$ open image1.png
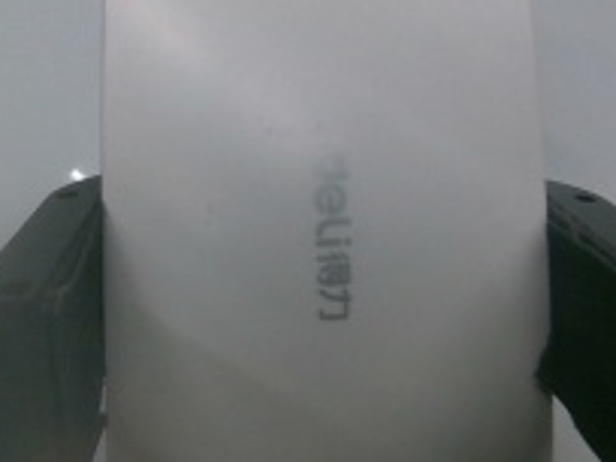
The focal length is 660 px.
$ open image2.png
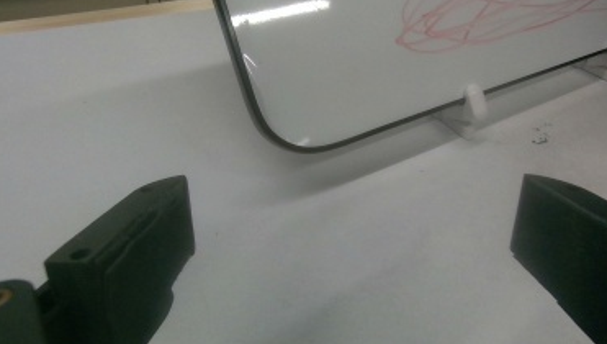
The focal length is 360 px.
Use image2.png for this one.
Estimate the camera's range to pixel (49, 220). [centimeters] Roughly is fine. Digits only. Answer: 19
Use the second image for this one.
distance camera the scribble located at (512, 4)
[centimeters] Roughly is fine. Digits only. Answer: 23
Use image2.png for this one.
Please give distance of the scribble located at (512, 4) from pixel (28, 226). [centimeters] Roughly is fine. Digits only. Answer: 32
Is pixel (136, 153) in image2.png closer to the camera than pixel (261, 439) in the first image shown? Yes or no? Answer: No.
